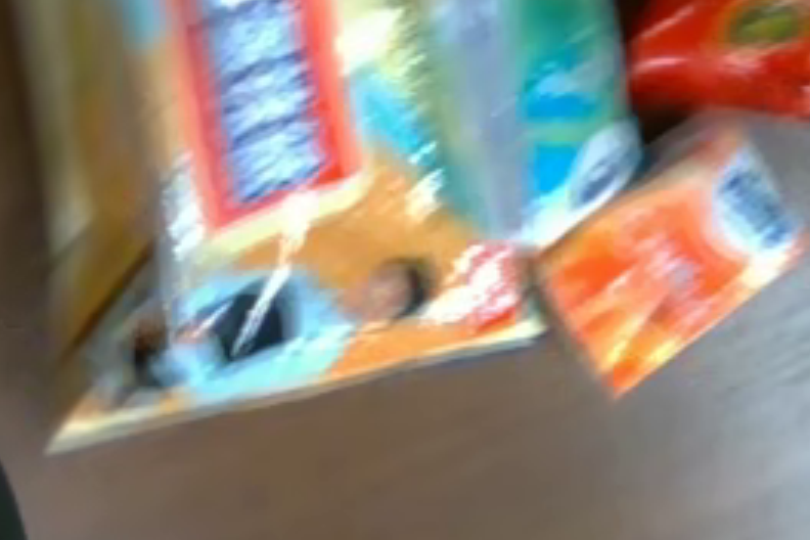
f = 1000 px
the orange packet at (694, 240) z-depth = 29.2 cm
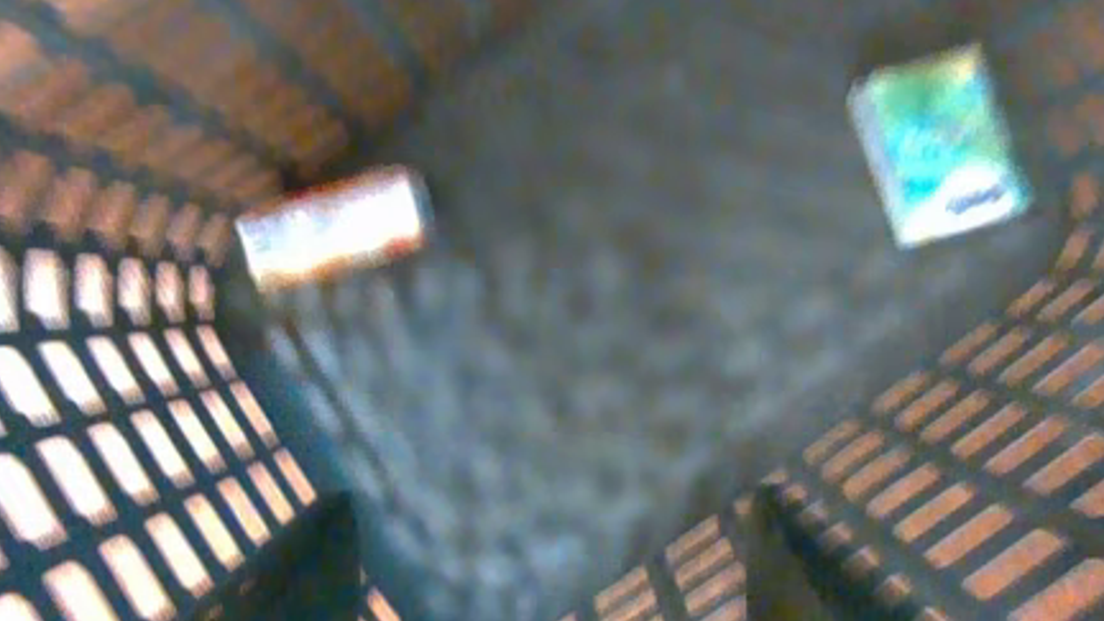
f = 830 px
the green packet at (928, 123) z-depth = 38.4 cm
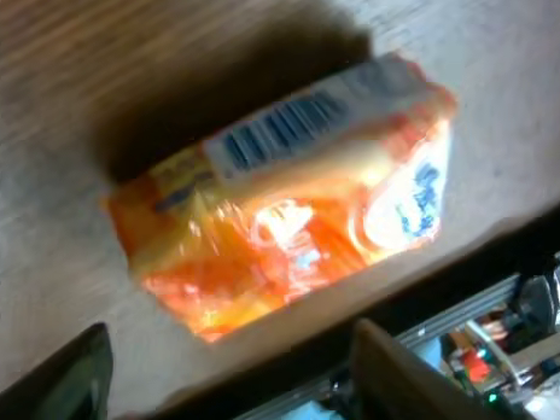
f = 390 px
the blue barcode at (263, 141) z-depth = 8.0 cm
